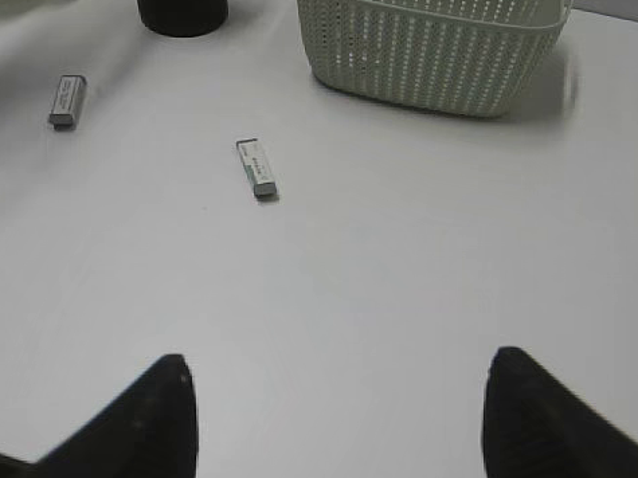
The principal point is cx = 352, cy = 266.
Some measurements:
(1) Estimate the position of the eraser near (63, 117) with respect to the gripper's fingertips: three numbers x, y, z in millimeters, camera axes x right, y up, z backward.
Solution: (-209, 135, -363)
